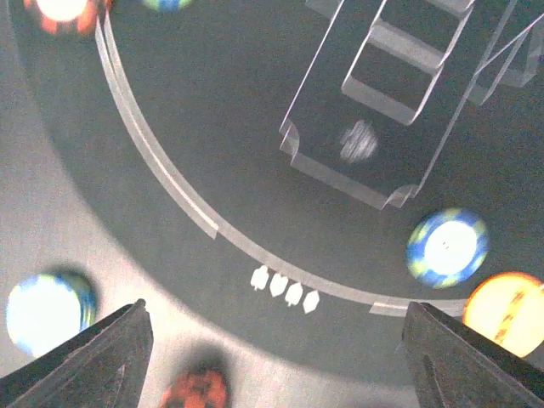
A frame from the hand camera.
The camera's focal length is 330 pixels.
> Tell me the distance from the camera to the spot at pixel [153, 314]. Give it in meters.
~0.193 metres
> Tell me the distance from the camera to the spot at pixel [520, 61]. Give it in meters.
~0.187 metres
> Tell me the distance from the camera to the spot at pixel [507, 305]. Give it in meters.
~0.189 metres
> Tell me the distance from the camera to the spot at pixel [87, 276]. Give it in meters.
~0.191 metres
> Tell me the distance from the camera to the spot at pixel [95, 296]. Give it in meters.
~0.192 metres
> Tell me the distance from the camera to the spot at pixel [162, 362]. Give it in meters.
~0.194 metres
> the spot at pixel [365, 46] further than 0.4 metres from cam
no
